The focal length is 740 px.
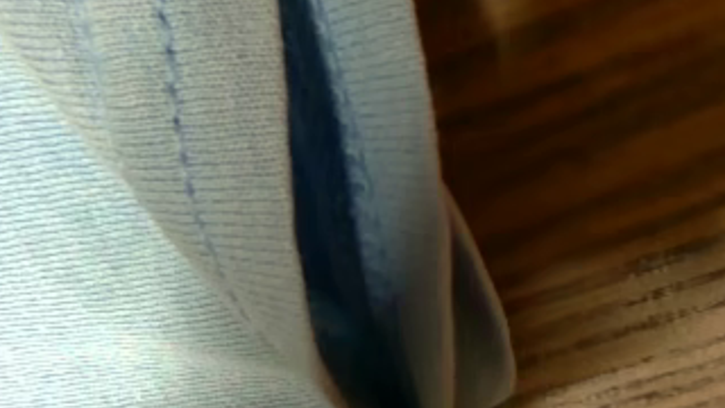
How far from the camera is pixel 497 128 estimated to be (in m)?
0.08

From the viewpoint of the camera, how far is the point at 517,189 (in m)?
0.08

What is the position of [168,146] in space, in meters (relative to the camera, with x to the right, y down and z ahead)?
(-0.021, -0.007, 0.085)

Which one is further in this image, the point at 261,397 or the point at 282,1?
the point at 261,397

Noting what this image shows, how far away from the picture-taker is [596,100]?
0.07 metres

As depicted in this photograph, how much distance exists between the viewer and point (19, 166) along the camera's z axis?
3.67 inches

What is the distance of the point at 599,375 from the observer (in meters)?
0.09

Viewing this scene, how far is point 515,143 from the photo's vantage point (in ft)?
0.25

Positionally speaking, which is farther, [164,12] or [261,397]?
[261,397]

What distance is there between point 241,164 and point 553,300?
39mm

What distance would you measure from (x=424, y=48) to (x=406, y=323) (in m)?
0.03

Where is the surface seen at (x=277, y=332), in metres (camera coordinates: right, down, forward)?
(-0.010, 0.016, 0.093)

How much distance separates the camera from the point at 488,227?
0.08 m

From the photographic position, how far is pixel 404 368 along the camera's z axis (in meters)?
0.09

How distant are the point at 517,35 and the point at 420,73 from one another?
10 millimetres

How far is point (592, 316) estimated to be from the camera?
0.09 metres

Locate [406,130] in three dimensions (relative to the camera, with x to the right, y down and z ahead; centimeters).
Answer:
(0.5, -0.8, 7.7)

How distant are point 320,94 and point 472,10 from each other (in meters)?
0.02

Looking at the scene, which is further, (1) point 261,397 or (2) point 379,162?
(1) point 261,397

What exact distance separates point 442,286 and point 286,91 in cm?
2.7
